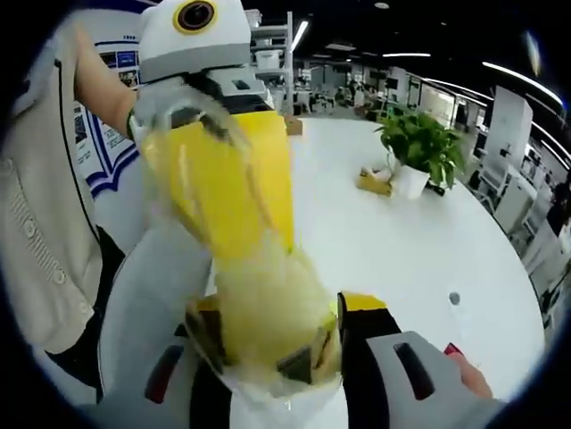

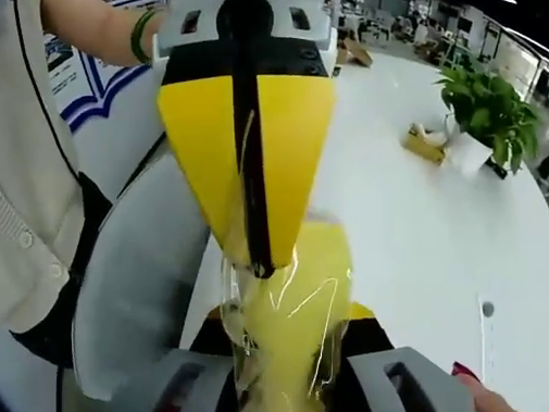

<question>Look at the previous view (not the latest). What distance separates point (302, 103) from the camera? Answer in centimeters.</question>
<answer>Around 472 cm</answer>
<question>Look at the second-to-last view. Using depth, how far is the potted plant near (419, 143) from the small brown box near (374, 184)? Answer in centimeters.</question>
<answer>Around 22 cm</answer>
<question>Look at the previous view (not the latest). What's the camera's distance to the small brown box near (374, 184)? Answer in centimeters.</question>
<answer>Around 62 cm</answer>
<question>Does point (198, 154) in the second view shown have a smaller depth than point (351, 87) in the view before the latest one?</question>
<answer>Yes</answer>
